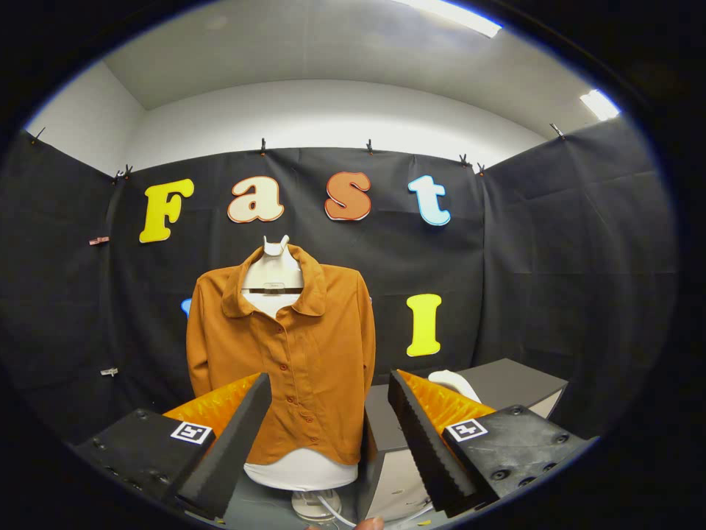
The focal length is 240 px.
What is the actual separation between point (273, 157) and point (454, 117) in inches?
53.57

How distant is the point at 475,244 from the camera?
108.7cm

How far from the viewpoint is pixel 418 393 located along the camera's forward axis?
108 millimetres

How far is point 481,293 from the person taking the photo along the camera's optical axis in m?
1.070

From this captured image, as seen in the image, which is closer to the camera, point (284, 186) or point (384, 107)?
point (284, 186)

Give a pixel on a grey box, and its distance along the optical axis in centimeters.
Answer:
(502, 383), 48.9 centimeters

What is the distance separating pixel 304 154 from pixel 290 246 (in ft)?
2.272

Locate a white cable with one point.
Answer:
(340,517)

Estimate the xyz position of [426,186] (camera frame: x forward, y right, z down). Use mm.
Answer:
(1077, 360, -435)

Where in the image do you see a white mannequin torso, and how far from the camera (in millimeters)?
(273, 274), 512 millimeters

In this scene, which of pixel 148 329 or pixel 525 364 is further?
pixel 525 364

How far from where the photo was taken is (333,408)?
1.474ft

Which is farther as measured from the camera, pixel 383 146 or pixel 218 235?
pixel 383 146

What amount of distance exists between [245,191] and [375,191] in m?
0.559

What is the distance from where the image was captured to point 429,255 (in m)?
1.038

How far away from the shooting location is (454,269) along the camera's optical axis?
3.465ft

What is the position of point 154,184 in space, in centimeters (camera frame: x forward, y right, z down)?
(79.8, -93.8, -46.7)

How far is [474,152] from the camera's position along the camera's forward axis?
1.267 metres

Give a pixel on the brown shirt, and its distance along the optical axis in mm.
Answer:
[282, 346], 468 mm

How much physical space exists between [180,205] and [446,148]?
1458 millimetres

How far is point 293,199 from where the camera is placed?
37.02 inches
